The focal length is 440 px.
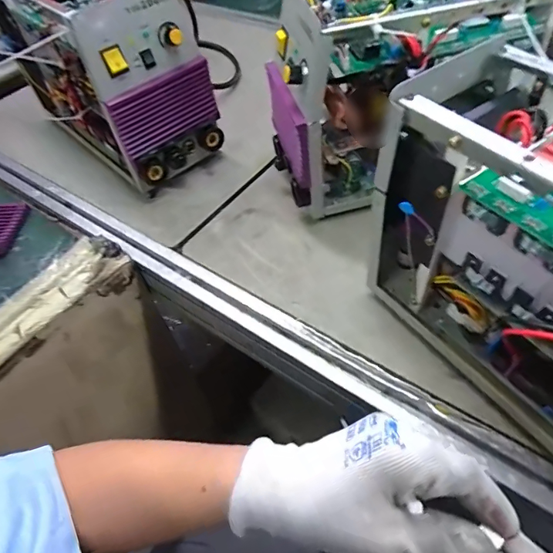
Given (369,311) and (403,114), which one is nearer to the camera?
(403,114)

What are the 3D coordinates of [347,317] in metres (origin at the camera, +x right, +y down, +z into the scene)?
(0.081, 0.046, 0.495)

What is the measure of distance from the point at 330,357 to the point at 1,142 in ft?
2.566

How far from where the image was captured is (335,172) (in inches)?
23.11

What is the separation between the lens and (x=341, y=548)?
232 mm

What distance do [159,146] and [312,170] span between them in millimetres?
221

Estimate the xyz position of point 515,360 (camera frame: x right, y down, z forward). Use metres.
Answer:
(0.206, 0.072, 0.371)

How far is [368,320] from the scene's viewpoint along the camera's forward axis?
488 millimetres

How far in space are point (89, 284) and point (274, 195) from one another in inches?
10.68

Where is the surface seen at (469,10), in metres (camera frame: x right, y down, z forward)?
(0.190, -0.262, 0.422)

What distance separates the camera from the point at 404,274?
48.7 centimetres

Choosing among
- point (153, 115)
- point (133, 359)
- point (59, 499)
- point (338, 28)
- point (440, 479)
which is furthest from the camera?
point (133, 359)

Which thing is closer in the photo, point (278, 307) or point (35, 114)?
point (278, 307)

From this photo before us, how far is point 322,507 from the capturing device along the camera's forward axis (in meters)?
0.232

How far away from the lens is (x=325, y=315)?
50.3cm

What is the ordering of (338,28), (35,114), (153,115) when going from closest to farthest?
(338,28), (153,115), (35,114)

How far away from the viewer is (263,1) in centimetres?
110.3

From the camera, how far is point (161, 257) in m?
0.562

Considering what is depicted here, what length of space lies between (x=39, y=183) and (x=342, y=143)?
0.487 meters

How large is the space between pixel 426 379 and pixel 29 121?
2.583ft

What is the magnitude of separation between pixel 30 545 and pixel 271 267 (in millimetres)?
357

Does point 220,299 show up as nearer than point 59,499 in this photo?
No

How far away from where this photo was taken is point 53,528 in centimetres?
28.0
